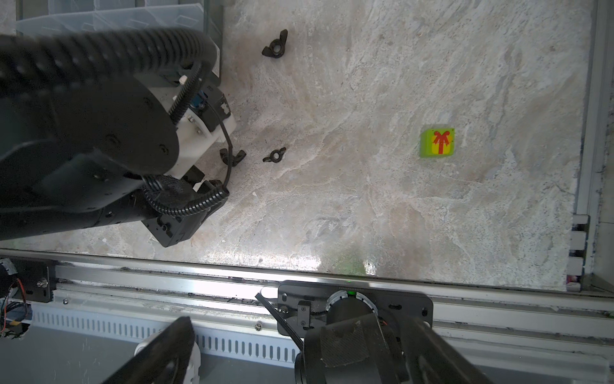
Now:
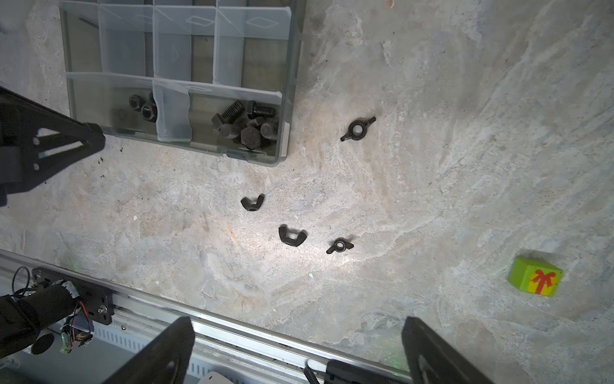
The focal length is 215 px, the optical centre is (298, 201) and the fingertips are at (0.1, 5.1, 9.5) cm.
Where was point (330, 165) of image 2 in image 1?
[260, 84]
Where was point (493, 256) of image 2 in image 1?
[404, 137]
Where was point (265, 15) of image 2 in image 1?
out of view
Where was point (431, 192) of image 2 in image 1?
[344, 90]
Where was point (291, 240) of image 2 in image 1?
[232, 162]
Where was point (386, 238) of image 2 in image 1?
[315, 140]
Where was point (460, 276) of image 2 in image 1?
[382, 163]
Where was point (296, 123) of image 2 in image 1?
[227, 53]
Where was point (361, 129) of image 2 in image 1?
[280, 48]
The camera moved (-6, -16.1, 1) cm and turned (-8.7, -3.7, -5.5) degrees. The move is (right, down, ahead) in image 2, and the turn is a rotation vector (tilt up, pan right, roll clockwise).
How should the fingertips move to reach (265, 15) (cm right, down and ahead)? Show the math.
Same point in image 1: out of view, so can't triangulate
Estimated depth ≈ 21.5 cm
Right of the camera ≈ -3.3 cm
Down from the camera ≈ -17.4 cm
Offset = (right, down, depth) - fingertips = (-3.3, -17.4, 21.5) - (0.1, 5.1, 9.5) = (-3.4, -22.5, 12.0) cm
Would closing now pinch that exact spot? no
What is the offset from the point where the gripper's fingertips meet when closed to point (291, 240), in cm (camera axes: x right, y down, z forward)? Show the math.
Same point in image 1: (232, 162)
Lens distortion: small
With the camera's turn undone = (232, 162) rotated by (8.7, 3.7, 5.5) degrees = (250, 122)
Shift in y = 122 - 240 = -118 px
Pixels from centre = 122 - 201 = -79 px
Depth = (focal length · move down - pixels from centre · move ahead) / shift = (215 · (-16.1) - (-79) · 1) / (-118) = (-3461.5 - (-79)) / (-118) = -3382.5 / (-118) = 28.7 cm
Right of the camera ≈ -0.9 cm
Down from the camera ≈ 4.8 cm
Offset = (right, down, depth) - fingertips = (-0.9, 4.8, 28.7) - (0.1, 5.1, 9.5) = (-1.0, -0.3, 19.2) cm
Would closing now pinch that exact spot? no
